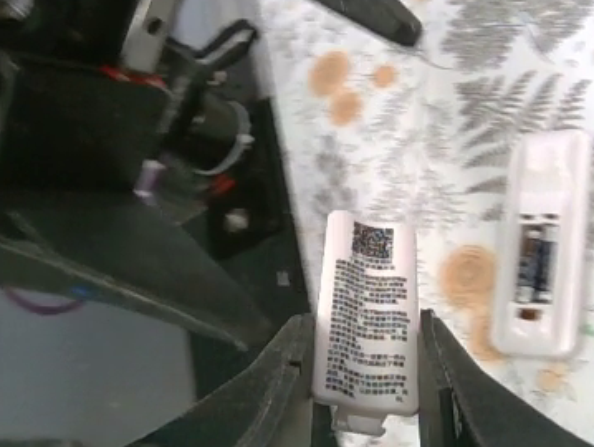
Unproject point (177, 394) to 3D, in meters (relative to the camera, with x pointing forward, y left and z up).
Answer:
(0.515, 0.092, -0.134)

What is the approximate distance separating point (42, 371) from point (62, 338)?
0.04 m

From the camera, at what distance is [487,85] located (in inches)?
16.74

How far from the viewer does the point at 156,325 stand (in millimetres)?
557

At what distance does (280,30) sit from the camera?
577 mm

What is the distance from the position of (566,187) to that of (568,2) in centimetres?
13.8

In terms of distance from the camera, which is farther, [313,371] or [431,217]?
[431,217]

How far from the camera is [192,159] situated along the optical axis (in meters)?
0.53

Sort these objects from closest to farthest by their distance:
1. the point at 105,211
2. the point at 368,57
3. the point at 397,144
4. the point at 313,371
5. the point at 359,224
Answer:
1. the point at 313,371
2. the point at 359,224
3. the point at 105,211
4. the point at 397,144
5. the point at 368,57

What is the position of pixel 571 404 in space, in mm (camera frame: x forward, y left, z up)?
(328, -146, -97)

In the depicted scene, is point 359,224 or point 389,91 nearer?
point 359,224

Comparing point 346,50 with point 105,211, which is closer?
point 105,211

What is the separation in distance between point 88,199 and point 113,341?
15.81 inches

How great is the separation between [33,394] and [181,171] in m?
0.26

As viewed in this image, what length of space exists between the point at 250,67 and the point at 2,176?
0.40 m

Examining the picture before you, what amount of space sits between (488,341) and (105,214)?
24.5cm

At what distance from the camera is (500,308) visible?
35.2cm

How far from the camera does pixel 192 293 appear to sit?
18.9 cm

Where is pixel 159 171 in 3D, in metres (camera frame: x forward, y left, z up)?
(0.609, 0.122, 0.047)

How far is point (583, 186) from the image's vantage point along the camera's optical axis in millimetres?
345

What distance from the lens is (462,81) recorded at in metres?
0.44

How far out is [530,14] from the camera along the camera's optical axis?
0.42m

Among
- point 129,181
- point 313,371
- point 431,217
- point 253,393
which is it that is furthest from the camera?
point 431,217
